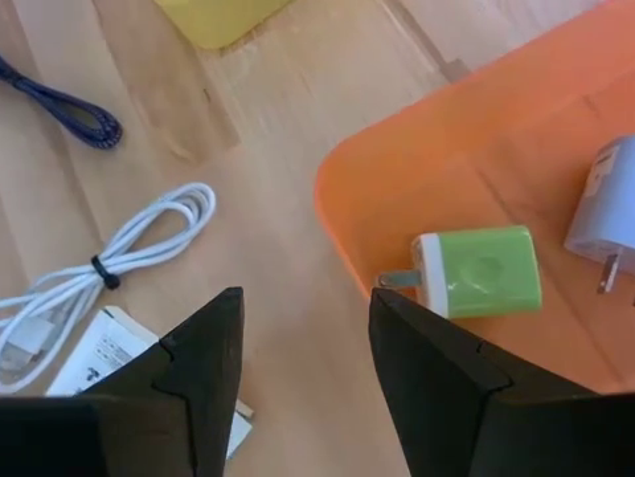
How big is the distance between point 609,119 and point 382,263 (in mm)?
114

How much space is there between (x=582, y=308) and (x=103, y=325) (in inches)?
7.99

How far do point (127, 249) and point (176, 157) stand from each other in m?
0.053

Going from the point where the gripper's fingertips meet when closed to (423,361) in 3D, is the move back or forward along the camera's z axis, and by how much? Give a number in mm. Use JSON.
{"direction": "back", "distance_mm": 31}

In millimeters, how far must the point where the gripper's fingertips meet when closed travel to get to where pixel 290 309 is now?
86

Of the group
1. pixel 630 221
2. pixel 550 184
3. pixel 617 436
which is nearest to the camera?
pixel 617 436

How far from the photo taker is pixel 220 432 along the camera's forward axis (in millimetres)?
79

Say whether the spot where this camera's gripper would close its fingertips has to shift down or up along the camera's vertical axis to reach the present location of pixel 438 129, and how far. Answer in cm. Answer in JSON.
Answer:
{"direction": "up", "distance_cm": 6.7}

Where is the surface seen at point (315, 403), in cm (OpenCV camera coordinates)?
(-0.1, 7.1, 18.5)

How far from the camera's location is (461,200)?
196mm

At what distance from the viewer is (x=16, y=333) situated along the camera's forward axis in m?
0.174

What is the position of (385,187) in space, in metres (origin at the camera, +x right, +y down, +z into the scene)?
(0.030, -0.023, 0.197)

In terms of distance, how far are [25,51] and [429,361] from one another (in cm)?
27.9

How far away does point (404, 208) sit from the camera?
0.197m

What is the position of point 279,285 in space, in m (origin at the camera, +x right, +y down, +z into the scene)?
(-0.018, 0.021, 0.196)

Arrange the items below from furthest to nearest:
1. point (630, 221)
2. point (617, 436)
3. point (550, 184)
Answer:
point (550, 184) → point (630, 221) → point (617, 436)

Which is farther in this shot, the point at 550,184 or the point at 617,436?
the point at 550,184

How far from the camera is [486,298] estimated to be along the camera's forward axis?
156mm

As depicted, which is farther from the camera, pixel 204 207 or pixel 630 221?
pixel 204 207

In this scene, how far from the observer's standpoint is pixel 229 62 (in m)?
0.219

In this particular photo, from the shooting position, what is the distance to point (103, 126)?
215 millimetres

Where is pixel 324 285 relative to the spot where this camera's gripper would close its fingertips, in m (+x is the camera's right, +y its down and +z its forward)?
(0.004, 0.002, 0.085)

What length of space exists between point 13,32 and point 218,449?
0.278 metres

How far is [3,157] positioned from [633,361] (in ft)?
1.032

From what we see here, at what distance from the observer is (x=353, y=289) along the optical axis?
19.3 cm

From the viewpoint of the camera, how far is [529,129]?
19.9 cm
